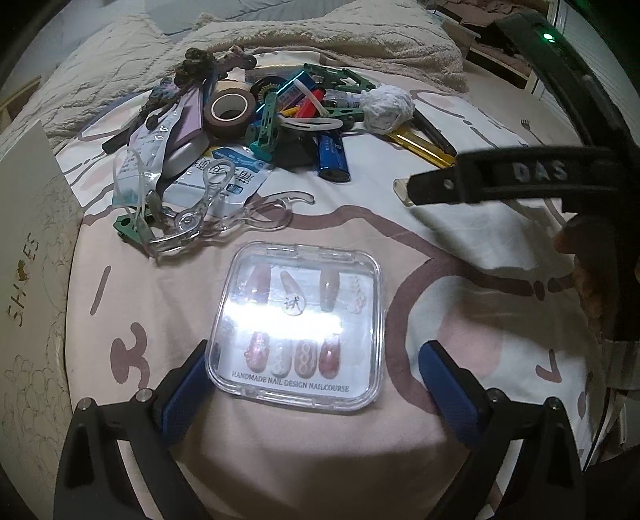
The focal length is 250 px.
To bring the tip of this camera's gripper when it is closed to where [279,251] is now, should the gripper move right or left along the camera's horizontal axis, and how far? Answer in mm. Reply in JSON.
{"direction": "left", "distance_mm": 19}

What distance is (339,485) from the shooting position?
0.070 meters

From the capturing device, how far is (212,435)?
0.255ft

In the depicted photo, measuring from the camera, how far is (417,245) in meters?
0.129

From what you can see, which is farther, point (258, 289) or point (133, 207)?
point (133, 207)

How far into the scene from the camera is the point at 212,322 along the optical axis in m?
0.103

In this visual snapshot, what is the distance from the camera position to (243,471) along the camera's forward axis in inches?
2.79

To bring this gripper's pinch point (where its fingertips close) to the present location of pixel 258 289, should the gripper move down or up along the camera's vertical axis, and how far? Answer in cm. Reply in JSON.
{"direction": "up", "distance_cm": 2.8}

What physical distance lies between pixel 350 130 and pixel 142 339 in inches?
8.68

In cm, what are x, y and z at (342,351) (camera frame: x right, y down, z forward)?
(1.0, 3.2, 9.9)

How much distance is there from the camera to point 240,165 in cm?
15.4

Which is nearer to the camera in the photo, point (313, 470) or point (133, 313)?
point (313, 470)

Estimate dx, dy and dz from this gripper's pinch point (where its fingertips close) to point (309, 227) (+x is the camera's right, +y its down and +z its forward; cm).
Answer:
(-0.4, -6.0, 0.3)

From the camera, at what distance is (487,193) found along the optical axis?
0.220 feet

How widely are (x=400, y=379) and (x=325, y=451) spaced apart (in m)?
0.043

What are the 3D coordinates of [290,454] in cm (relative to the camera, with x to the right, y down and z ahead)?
(-1.1, 7.0, 7.7)

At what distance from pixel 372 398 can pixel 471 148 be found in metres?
0.247

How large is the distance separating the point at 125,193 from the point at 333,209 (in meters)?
0.157

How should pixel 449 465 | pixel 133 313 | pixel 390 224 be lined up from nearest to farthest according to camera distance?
pixel 449 465
pixel 133 313
pixel 390 224

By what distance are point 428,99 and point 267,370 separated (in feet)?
1.204

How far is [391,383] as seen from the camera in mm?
92

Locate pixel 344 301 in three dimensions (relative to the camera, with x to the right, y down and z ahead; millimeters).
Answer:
(12, 13, 110)

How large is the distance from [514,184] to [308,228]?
0.103 meters

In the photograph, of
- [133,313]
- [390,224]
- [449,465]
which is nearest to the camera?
[449,465]

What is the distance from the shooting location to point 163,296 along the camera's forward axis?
10.9 cm

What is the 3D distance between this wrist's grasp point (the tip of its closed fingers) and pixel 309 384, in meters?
0.040

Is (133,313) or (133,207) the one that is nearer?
(133,313)
